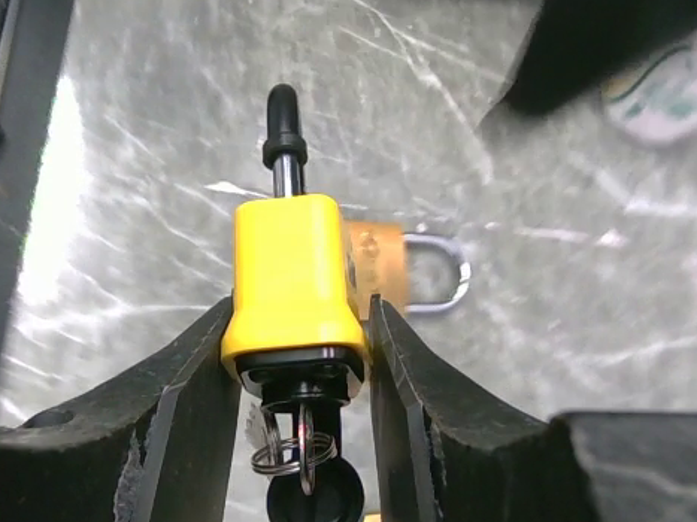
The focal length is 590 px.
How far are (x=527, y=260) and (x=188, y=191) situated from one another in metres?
0.250

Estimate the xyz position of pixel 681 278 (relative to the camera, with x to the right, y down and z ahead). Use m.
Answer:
(0.268, 0.014, 0.481)

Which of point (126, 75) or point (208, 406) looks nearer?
point (208, 406)

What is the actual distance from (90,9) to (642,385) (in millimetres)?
480

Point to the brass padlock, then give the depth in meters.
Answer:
(412, 269), 0.414 meters

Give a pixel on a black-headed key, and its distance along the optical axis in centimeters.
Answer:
(315, 503), 12.6 centimeters

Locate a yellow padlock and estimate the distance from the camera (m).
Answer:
(293, 284), 0.117 m

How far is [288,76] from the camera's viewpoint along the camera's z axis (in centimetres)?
41.9

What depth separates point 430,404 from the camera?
0.272 ft

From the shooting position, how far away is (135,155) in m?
0.374

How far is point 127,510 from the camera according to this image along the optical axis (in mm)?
66

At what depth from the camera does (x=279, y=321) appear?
0.371 ft

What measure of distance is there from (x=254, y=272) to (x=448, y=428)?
0.059 m

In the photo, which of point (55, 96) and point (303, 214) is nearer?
point (303, 214)

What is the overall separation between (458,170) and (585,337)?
0.511 ft

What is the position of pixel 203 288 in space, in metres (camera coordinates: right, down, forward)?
(-0.092, 0.017, 0.369)

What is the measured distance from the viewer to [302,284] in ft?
0.384

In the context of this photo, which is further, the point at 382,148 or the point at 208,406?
the point at 382,148

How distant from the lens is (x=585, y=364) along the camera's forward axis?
1.436ft

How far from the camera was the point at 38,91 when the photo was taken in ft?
1.208
